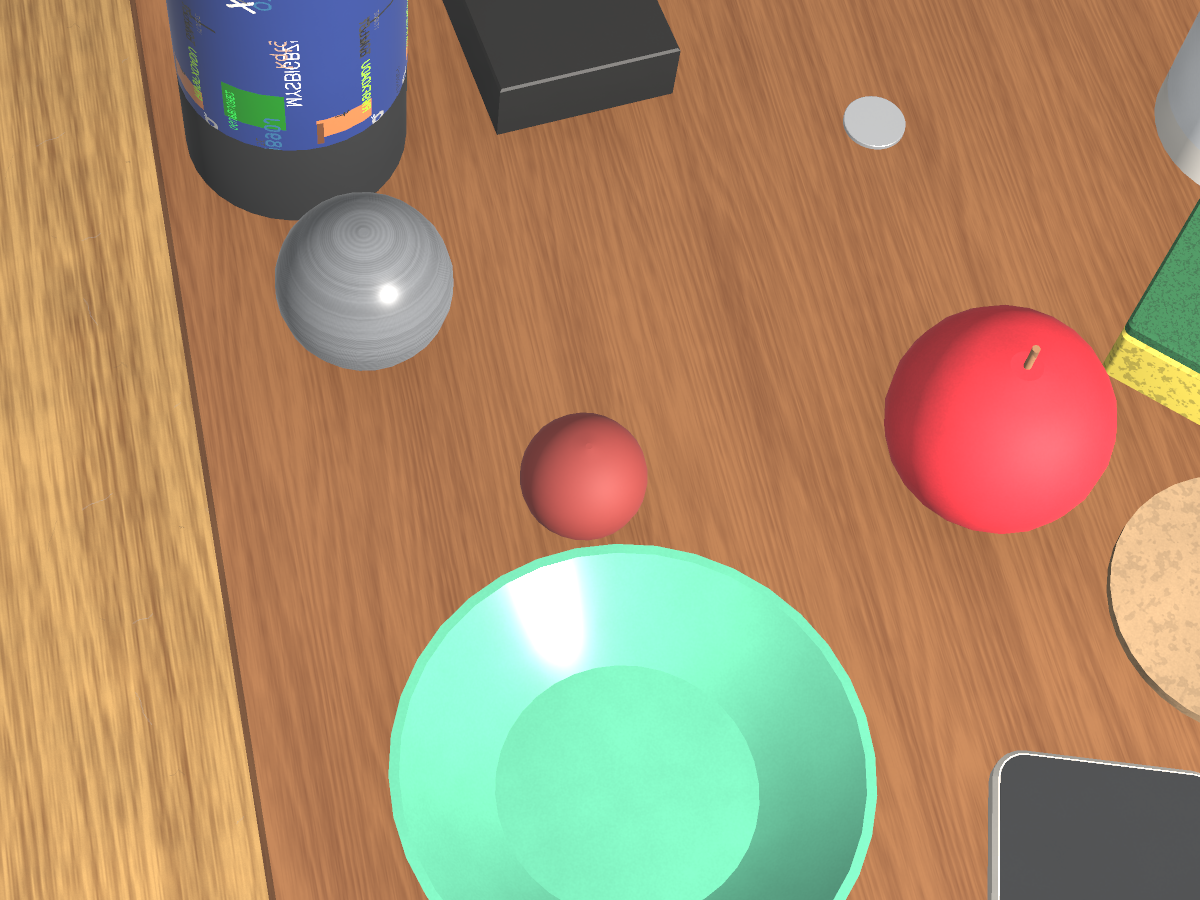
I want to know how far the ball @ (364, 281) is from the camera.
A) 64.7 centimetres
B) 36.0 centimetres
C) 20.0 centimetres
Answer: A
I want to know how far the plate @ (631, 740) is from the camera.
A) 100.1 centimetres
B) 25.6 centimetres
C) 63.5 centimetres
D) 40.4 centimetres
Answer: C
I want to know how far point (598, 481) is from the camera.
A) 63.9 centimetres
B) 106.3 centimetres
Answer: A
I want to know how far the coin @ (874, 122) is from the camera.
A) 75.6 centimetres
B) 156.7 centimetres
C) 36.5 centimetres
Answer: A
